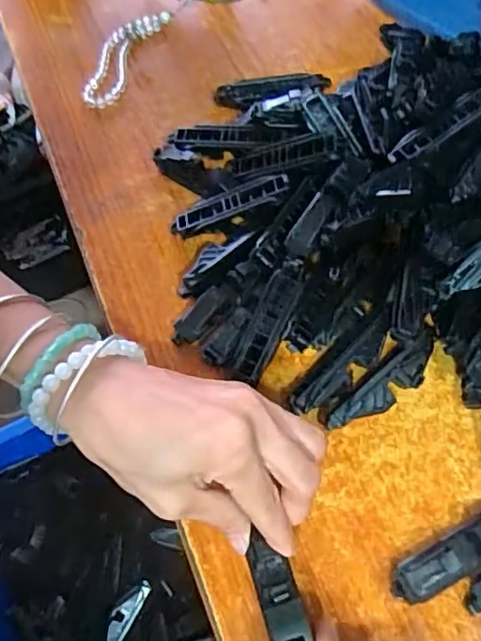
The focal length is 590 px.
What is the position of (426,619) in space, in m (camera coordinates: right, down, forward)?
(0.086, 0.141, 0.289)

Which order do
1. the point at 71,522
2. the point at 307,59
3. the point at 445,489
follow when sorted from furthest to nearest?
1. the point at 71,522
2. the point at 307,59
3. the point at 445,489

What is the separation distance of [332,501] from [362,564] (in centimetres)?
3.2

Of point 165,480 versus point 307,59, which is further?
point 307,59

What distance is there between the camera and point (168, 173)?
1.295ft

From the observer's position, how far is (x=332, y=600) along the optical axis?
0.292 metres

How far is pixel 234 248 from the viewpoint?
0.354m

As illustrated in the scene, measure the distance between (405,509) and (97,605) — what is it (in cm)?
42.6

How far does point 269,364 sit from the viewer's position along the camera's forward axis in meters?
0.343

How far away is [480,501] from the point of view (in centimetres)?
31.3

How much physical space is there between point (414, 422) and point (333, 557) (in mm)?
85

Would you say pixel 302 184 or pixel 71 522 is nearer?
pixel 302 184

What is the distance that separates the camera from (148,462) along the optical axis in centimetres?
24.6

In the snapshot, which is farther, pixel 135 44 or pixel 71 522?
pixel 71 522

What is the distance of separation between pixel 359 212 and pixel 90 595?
1.629ft

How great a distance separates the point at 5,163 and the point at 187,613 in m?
0.598

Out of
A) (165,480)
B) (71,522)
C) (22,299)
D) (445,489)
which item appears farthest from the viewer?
(71,522)

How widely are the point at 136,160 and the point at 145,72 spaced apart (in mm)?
88

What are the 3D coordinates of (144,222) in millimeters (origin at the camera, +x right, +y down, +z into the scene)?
(-65, -65, 380)

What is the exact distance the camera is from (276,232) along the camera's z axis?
35.1cm

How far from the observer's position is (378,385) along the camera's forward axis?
32.1 centimetres

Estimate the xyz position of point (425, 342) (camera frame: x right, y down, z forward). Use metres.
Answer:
(0.101, 0.011, 0.334)

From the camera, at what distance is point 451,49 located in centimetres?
37.9
